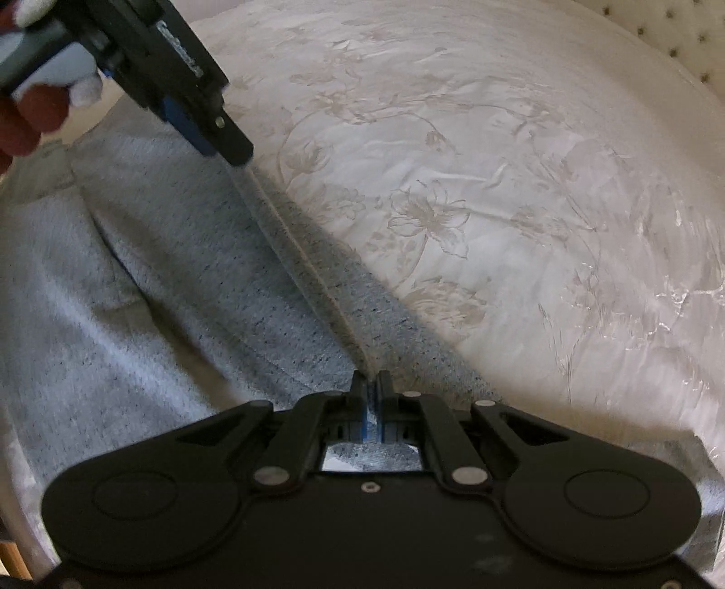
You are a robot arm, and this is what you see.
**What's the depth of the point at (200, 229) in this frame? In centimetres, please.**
About 25.5 centimetres.

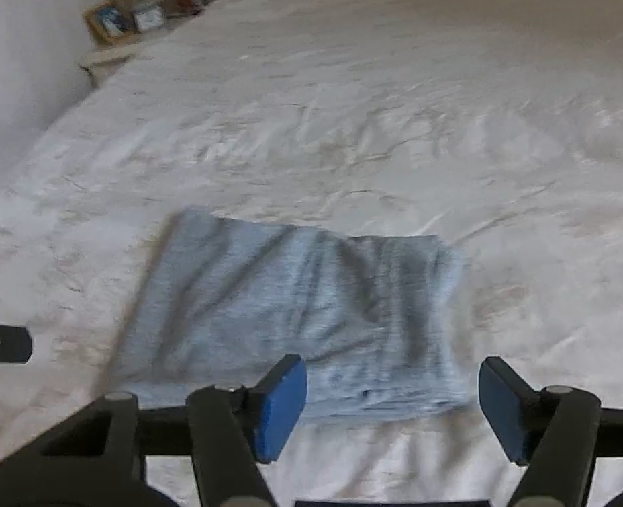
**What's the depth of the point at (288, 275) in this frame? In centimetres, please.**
About 48.5 centimetres.

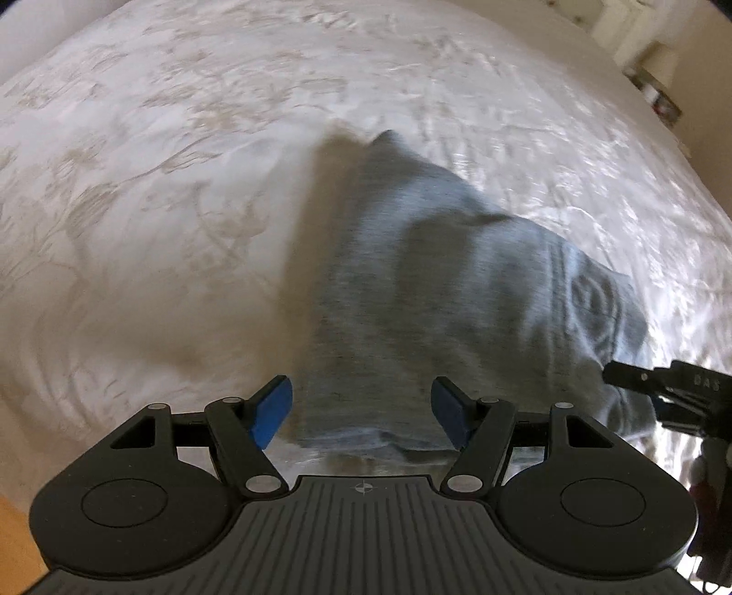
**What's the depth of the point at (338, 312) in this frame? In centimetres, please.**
About 20.7 centimetres.

